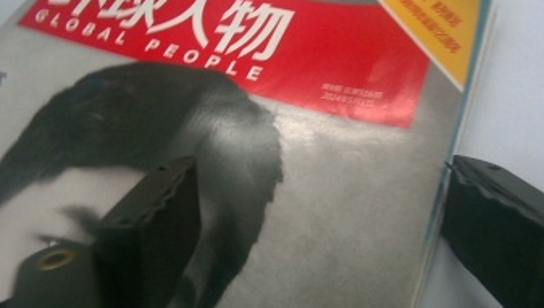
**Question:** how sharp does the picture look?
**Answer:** it's a bit soft and grainy, though the big lettering is still readable.

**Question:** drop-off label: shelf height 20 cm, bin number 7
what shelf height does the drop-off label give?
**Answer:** the label gives a shelf height of 20 cm.

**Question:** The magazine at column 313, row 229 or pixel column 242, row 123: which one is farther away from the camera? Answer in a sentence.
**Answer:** Of the magazine at column 313, row 229 and pixel column 242, row 123, the one with the larger depth is pixel column 242, row 123.

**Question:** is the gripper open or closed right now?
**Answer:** it's open

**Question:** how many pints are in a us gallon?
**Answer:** 8 pints

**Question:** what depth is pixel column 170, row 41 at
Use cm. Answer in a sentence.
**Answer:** In camera coordinates, pixel column 170, row 41 has a depth of 15.0 centimeters.

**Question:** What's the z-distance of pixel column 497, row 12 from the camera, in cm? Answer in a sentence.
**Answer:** The distance between the lens and pixel column 497, row 12 is 12.9 centimeters.

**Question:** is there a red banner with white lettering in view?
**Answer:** yes, there is

